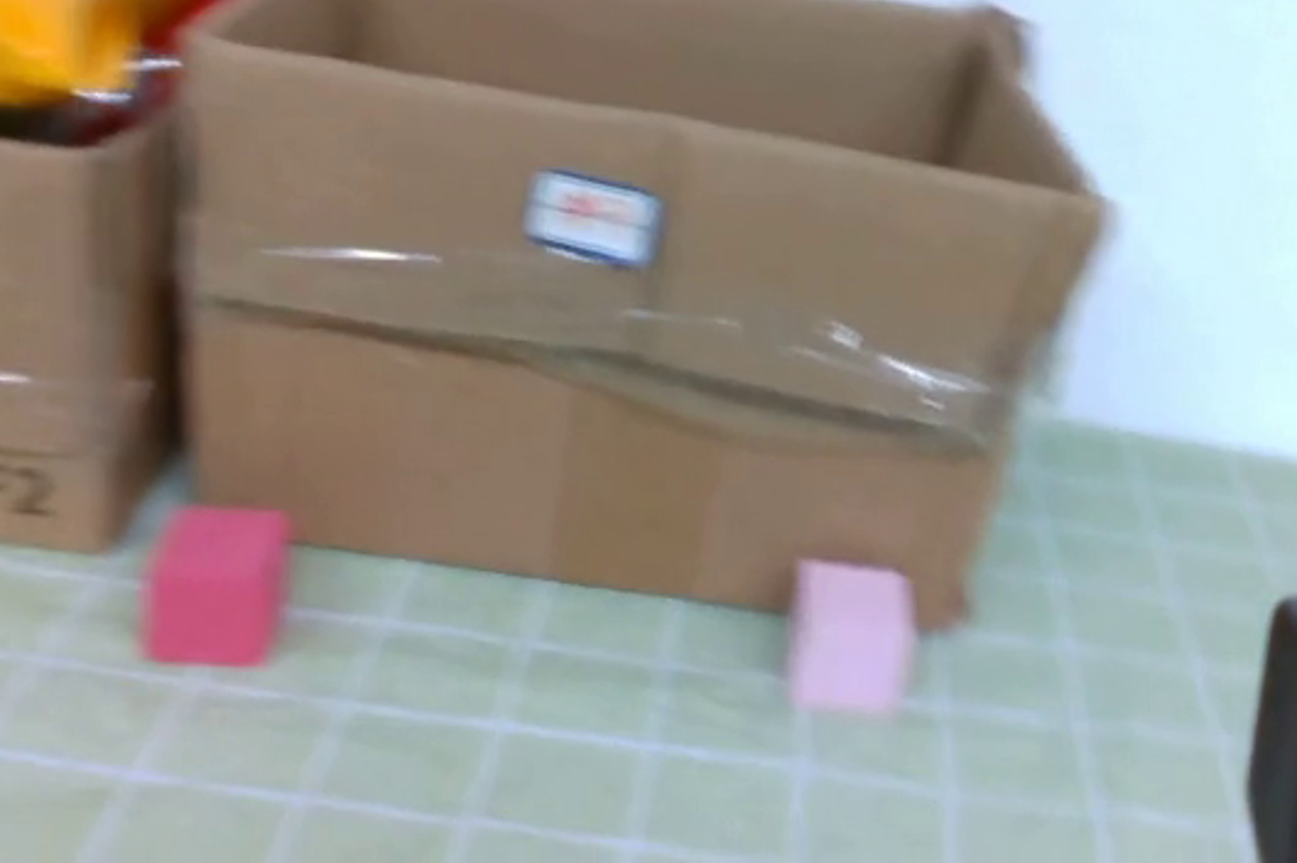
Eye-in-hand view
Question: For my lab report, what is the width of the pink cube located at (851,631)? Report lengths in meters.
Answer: 0.041

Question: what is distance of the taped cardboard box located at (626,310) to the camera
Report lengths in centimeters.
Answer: 48.3

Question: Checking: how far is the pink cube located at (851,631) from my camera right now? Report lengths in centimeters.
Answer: 50.6

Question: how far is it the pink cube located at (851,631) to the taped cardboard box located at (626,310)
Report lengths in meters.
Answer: 0.134

